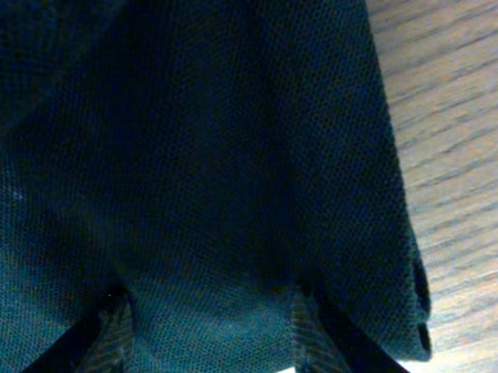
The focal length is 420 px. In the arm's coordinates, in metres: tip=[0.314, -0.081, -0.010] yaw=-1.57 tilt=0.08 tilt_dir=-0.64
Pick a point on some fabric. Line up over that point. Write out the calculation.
Fabric: pixel (96, 122)
Going straight down, the gripper lands at: (206, 318)
Error right in the image: about -0.021 m
Error up in the image: about 0.046 m
Image right, in the arm's axes = (cos(yaw), sin(yaw)) = (cos(-1.57), sin(-1.57)) = (0.001, -1.000)
Image up, in the arm's axes = (-sin(yaw), cos(yaw)) = (1.000, 0.001)
Move = error right * image right + error up * image up = -0.021 * (0.001, -1.000) + 0.046 * (1.000, 0.001) = (0.046, 0.021) m
New position = tip + move = (0.314, -0.081) + (0.046, 0.021) = (0.360, -0.060) m
Length of the move = sqrt(0.046^2 + 0.021^2) = 0.051 m
Lined up already (within 0.02 m)? 0.051 >= 0.02, so no
